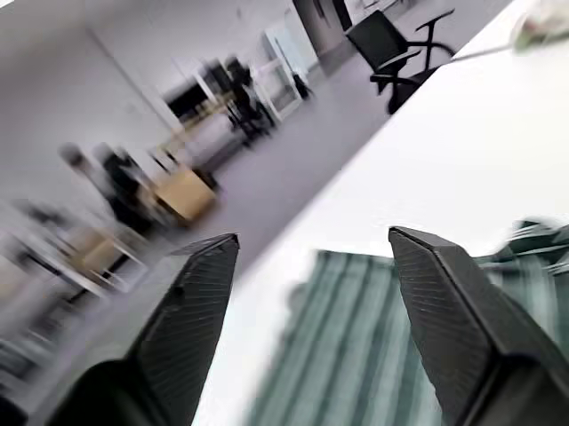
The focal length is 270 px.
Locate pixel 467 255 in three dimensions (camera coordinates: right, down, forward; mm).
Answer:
(43, 7, 67)

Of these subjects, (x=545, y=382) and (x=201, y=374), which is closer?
(x=545, y=382)

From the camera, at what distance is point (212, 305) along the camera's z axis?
78mm

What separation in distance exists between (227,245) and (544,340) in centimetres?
8.3

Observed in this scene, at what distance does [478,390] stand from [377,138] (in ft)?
2.072

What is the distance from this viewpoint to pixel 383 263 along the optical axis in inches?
13.85

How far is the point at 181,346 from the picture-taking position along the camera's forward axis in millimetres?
63

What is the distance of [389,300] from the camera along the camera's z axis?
1.018ft

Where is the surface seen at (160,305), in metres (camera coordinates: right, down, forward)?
(-0.029, 0.017, 0.058)

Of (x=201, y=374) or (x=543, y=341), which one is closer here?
(x=543, y=341)

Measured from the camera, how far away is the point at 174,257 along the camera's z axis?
0.072m

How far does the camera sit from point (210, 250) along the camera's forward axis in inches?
3.10

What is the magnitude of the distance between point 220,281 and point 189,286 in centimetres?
1.9

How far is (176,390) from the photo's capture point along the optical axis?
62 millimetres

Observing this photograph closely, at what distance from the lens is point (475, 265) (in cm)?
6.4

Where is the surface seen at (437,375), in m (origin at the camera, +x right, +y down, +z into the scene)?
(0.036, 0.037, 0.067)

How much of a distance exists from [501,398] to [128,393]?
0.238 ft

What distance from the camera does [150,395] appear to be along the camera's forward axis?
55 mm
